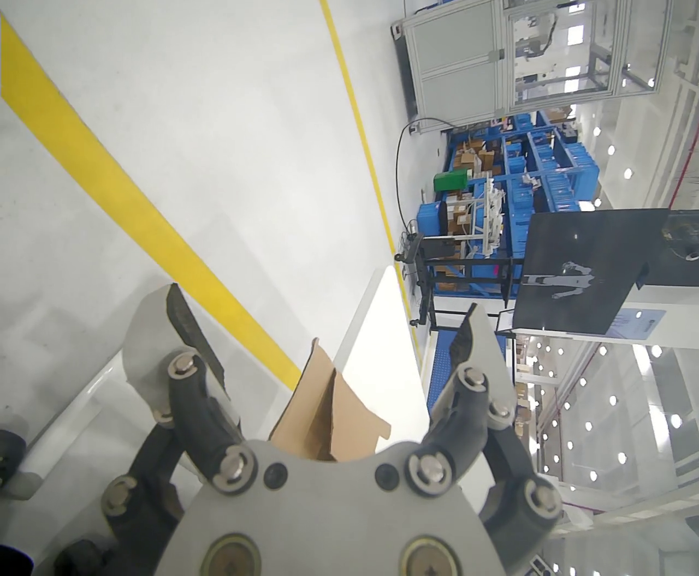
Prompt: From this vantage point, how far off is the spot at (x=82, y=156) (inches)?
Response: 20.4

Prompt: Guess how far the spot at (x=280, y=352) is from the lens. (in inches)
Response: 43.6

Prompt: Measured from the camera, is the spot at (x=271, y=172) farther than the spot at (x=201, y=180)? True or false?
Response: true

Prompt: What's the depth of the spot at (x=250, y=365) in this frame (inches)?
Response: 38.0

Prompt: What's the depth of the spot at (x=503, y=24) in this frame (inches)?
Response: 76.2

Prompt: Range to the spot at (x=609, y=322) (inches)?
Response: 84.8

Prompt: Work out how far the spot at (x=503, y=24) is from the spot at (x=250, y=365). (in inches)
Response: 124.4

